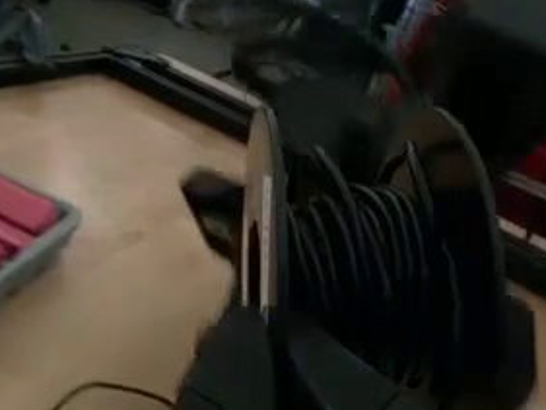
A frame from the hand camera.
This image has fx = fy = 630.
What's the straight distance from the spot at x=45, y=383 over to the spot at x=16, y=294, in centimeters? 6.2
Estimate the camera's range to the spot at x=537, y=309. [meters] 0.560
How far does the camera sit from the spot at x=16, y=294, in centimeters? 31.1
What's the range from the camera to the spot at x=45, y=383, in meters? 0.269
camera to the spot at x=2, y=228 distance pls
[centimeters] 32.4
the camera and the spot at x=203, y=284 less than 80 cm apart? Yes
